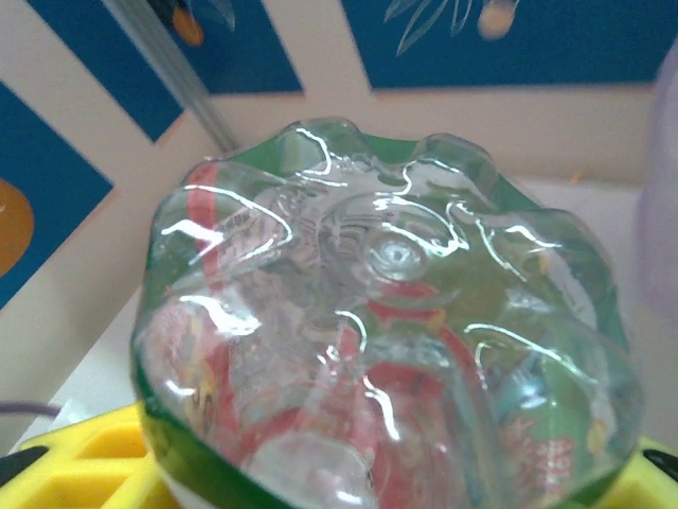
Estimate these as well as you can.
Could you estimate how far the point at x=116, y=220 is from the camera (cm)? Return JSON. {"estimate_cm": 75.5}
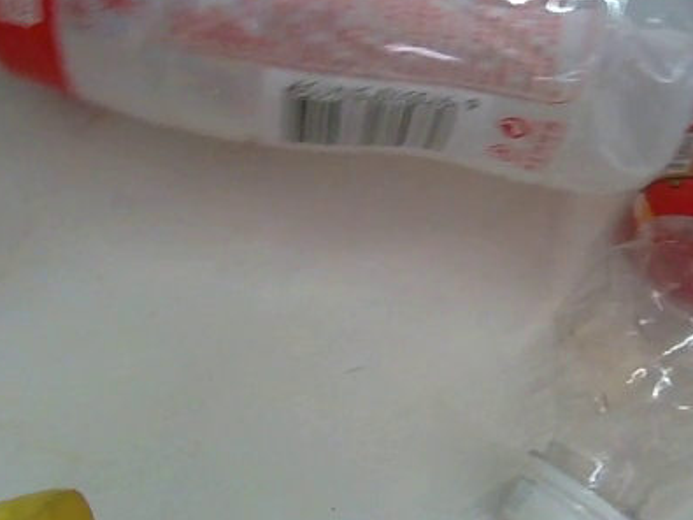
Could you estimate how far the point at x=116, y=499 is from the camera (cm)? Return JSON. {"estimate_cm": 16.8}
